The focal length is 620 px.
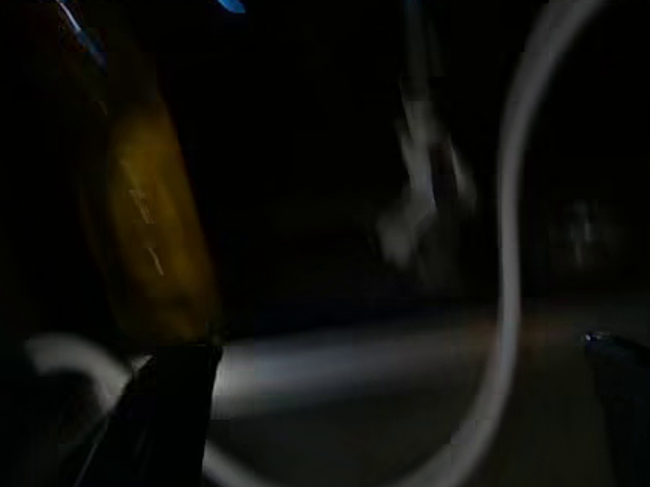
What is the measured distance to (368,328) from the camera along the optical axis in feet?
1.35

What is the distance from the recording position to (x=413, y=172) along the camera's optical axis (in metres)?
0.39

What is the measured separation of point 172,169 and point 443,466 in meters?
0.26

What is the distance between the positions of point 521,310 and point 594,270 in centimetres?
6.3

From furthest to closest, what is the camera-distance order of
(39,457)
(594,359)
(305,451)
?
(305,451), (39,457), (594,359)

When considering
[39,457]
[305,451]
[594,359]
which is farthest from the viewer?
[305,451]

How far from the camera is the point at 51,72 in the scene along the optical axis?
385 mm

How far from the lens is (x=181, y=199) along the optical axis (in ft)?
1.35

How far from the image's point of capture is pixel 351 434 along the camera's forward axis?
40.2 centimetres

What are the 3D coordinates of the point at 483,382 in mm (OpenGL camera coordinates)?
(102, -89, -389)

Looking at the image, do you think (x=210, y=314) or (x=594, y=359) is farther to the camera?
(x=210, y=314)

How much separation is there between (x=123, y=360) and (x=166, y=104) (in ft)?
0.56

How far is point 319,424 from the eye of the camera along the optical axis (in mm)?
401

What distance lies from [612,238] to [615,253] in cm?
1.4

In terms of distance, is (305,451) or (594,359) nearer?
(594,359)

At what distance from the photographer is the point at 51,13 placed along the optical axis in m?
0.38

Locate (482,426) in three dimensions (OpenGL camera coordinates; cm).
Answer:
(9.8, -11.5, -37.9)

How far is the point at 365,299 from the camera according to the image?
43.7 centimetres

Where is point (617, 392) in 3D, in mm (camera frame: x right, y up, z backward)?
(46, -23, -94)

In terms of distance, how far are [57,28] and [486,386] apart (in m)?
0.34

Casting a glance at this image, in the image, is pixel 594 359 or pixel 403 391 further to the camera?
pixel 403 391

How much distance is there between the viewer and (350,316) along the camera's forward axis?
42.5 centimetres

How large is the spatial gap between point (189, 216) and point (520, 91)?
0.736 feet
